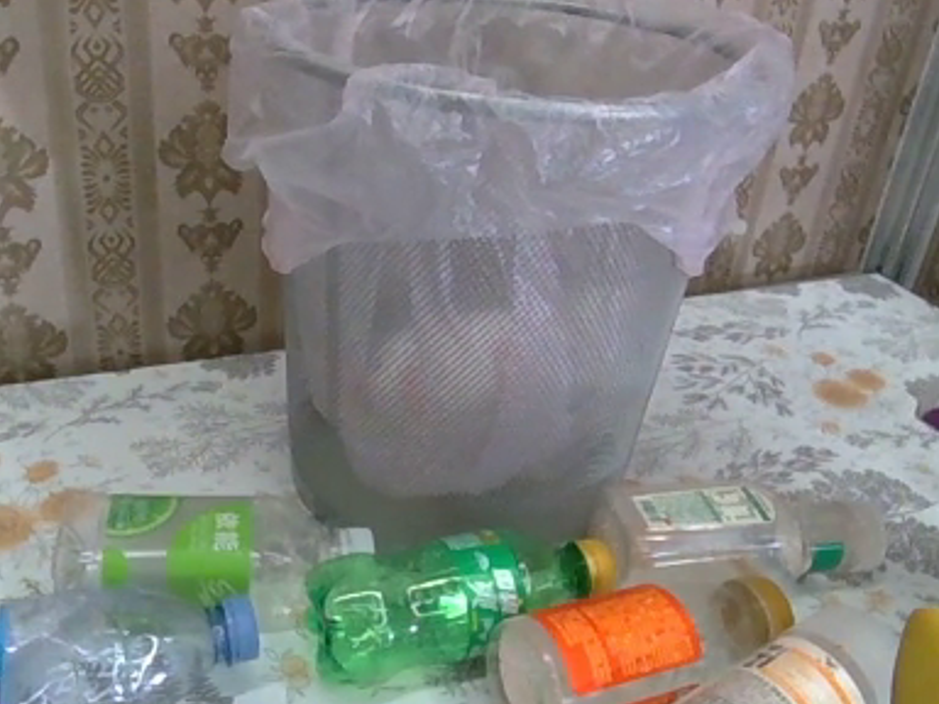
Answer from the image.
How far in front of the end effector tip, along its axis, is the bin at (480, 365)? Roughly is fine.
34 centimeters

If the gripper were to line up with the bin at (480, 365), would it shift left or right?
Right

